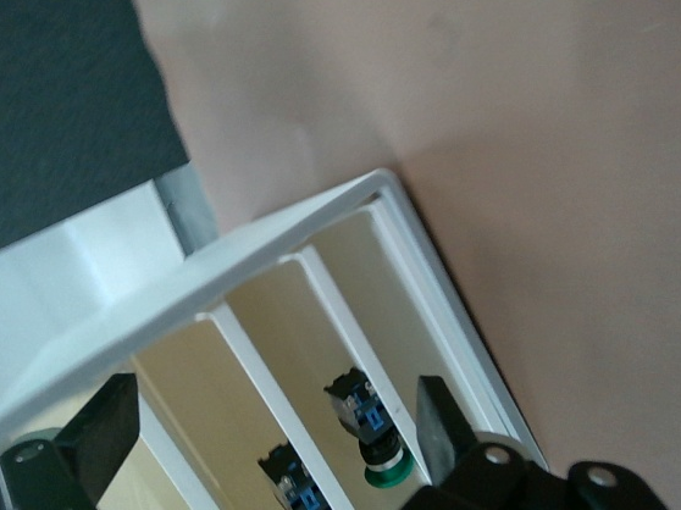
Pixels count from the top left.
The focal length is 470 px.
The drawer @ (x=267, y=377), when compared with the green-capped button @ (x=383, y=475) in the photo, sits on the left.
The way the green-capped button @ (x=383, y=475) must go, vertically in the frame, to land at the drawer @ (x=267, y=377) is up.
